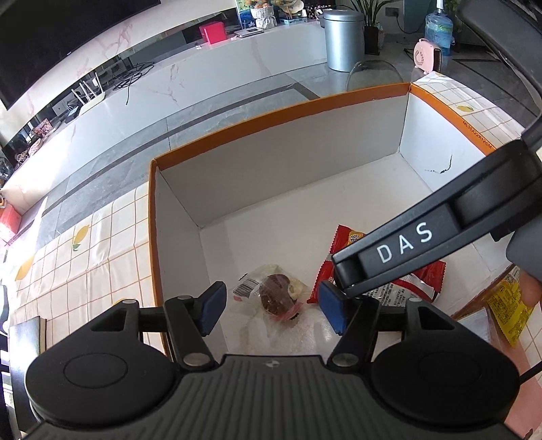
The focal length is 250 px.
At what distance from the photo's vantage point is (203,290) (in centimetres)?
22.2

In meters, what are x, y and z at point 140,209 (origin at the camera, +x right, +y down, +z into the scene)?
(-0.194, -0.024, 0.334)

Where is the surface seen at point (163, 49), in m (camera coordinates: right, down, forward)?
(-0.734, -1.184, 1.271)

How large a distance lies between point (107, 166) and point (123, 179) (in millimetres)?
244

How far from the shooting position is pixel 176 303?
93 millimetres

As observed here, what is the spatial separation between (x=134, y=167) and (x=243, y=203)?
108.5 centimetres

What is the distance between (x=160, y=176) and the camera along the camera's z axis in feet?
0.713

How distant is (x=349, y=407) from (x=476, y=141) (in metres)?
0.245

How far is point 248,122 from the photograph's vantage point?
212 millimetres

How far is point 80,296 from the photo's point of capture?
0.268m

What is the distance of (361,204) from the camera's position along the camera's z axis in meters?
0.275

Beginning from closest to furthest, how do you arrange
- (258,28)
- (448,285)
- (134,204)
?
(448,285) < (134,204) < (258,28)

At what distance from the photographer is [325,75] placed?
1.295 m

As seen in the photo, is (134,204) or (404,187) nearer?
(404,187)

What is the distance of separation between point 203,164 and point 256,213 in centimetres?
9.0

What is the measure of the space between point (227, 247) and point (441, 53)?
5.830ft

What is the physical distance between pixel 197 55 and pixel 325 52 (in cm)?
82.3

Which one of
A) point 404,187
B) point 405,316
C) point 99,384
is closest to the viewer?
point 99,384

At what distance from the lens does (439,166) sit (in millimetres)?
238

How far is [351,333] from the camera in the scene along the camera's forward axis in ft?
0.235

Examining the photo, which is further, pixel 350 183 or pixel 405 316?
pixel 350 183

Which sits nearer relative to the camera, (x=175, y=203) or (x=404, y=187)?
(x=175, y=203)

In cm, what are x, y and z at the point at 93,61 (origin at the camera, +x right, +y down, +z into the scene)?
(-109.5, -100.9, 99.2)
